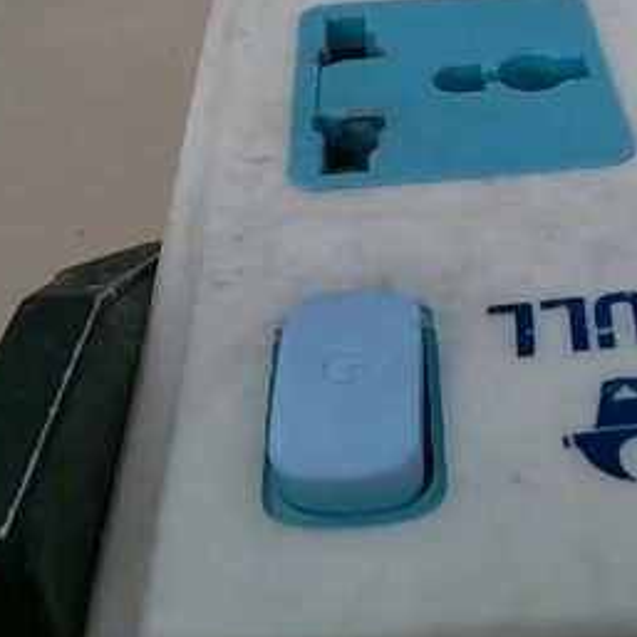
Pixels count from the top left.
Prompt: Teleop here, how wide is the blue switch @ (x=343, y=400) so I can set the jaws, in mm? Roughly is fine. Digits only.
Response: 11

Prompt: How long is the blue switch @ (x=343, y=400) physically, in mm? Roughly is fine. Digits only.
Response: 16

